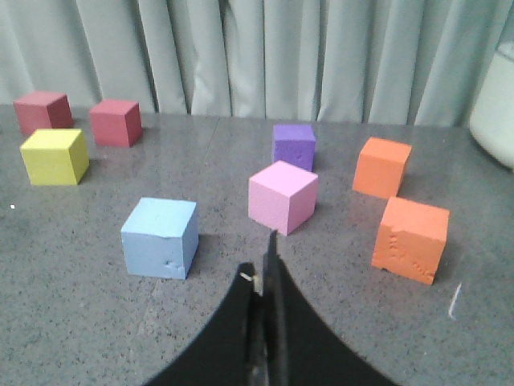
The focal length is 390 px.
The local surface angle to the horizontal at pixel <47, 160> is 90°.
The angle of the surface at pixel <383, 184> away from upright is 2°.
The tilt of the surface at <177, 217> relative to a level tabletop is 0°.
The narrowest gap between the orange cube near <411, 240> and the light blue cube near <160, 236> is 18.9 centimetres.
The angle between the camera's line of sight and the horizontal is 33°.
